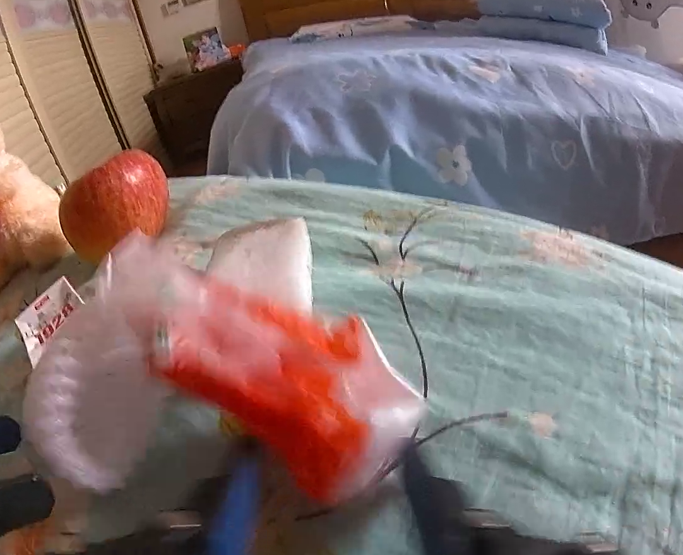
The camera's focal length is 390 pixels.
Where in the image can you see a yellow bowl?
not visible

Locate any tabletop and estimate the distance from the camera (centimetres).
(569, 355), 14.1 cm

